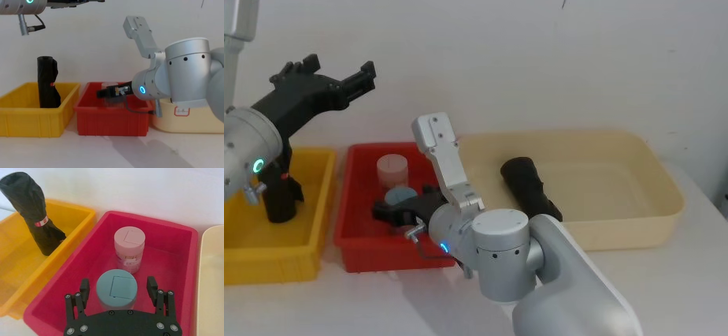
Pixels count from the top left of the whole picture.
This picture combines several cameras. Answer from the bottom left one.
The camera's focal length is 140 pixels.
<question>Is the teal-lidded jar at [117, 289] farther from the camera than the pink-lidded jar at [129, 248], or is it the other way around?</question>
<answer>pink-lidded jar</answer>
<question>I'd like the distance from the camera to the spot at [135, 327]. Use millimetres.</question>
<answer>98</answer>
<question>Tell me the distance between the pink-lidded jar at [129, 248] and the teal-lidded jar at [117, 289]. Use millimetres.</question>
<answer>70</answer>
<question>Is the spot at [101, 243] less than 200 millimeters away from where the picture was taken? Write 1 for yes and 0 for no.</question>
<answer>0</answer>
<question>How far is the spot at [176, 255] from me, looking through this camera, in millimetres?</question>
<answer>288</answer>
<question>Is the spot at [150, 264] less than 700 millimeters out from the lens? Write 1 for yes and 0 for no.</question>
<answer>1</answer>
